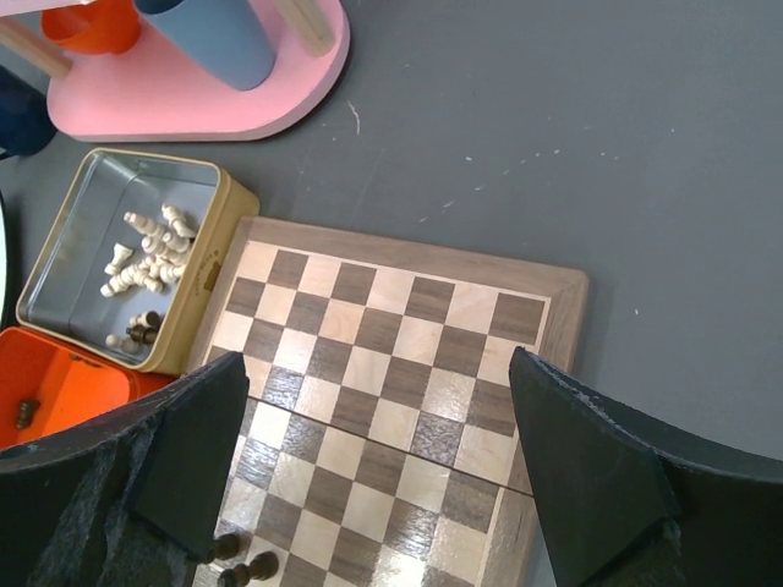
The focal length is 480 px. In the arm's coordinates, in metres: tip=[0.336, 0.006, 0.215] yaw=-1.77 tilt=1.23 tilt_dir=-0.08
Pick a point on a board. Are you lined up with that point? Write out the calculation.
Board: at (379, 473)
Where the gripper would land if it went straight down: (472, 414)
Error right in the image ≈ -0.063 m
Error up in the image ≈ -0.036 m
Image right, in the arm's axes = (cos(yaw), sin(yaw)) = (cos(-1.77), sin(-1.77)) = (-0.198, -0.980)
Image up, in the arm's axes = (-sin(yaw), cos(yaw)) = (0.980, -0.198)
Move = error right × image right + error up × image up = -0.063 × (-0.198, -0.980) + (-0.036) × (0.980, -0.198) = (-0.023, 0.069) m
Target = tip + move = (0.336, 0.006) + (-0.023, 0.069) = (0.313, 0.075) m
Distance to move = √((-0.023)² + 0.069²) = 0.073 m
Lined up (within 0.02 m)? 0.073 ≥ 0.02, so no
